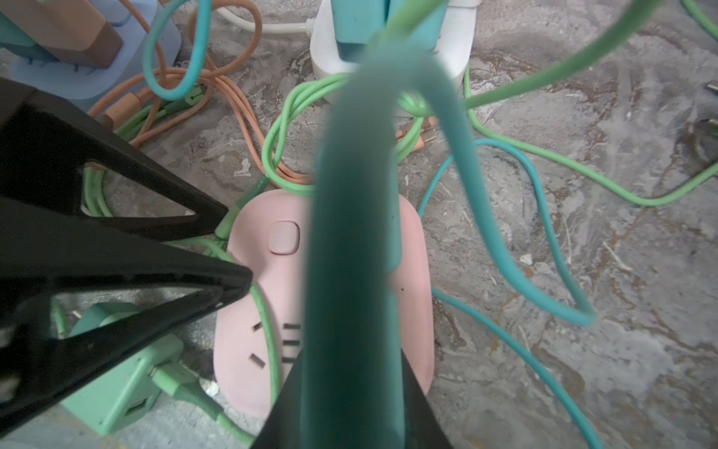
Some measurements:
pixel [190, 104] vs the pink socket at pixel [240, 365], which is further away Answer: The farther one is pixel [190, 104].
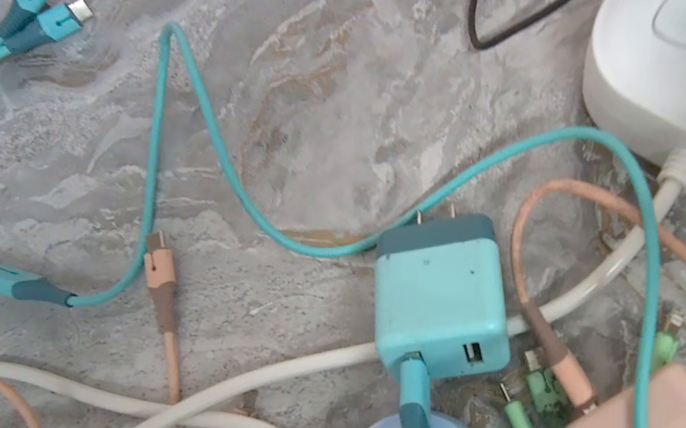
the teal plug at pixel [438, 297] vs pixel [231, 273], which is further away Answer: The farther one is pixel [231, 273].
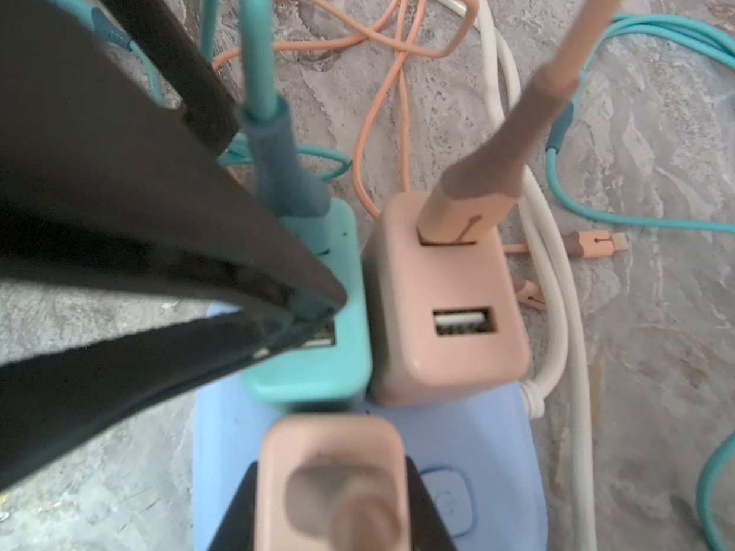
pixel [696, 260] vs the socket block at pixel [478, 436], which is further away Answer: The farther one is pixel [696, 260].
